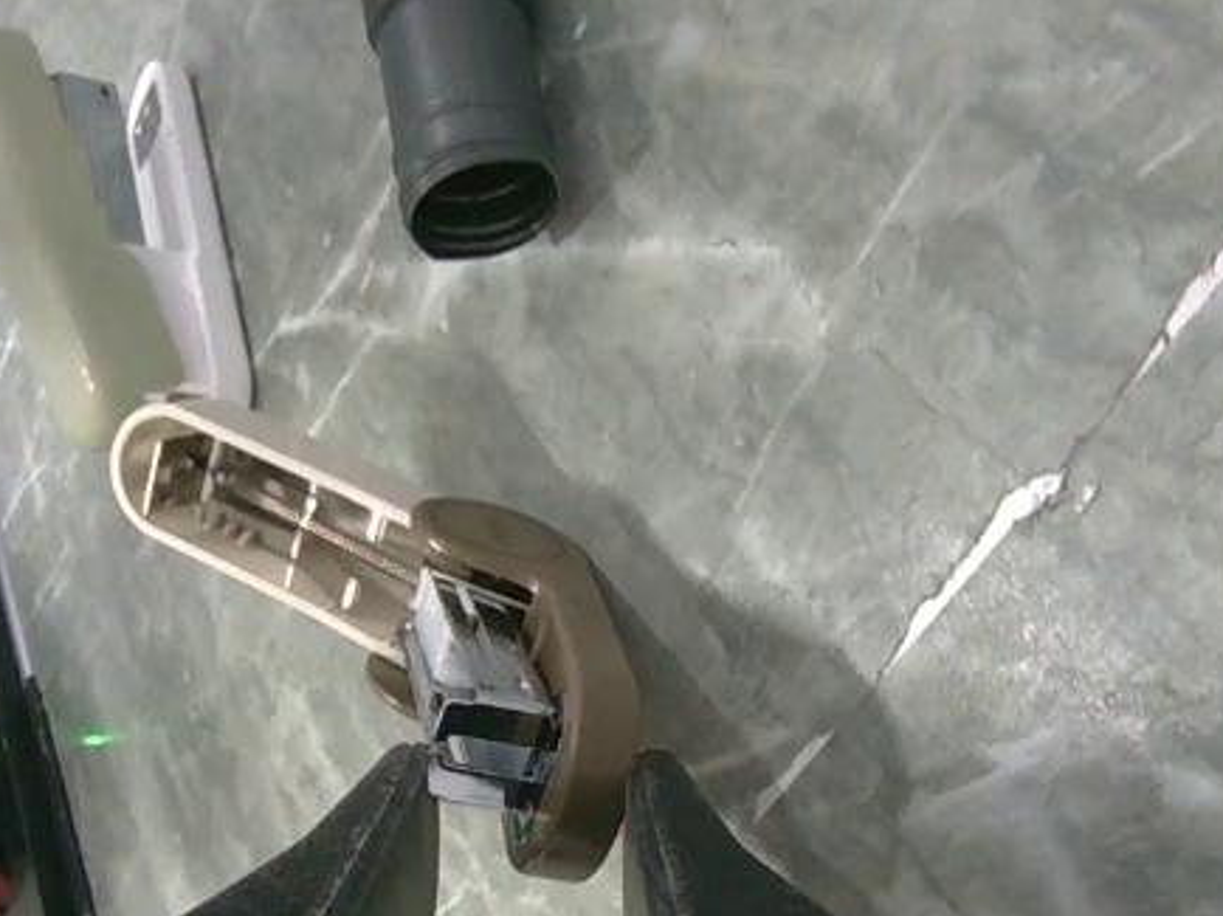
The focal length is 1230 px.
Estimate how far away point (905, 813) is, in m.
0.136
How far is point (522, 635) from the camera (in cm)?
15.3
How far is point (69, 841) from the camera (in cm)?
40.9
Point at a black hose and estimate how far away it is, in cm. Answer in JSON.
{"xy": [452, 35], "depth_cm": 17.0}
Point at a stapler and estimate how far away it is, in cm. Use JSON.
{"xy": [443, 582], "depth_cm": 15.7}
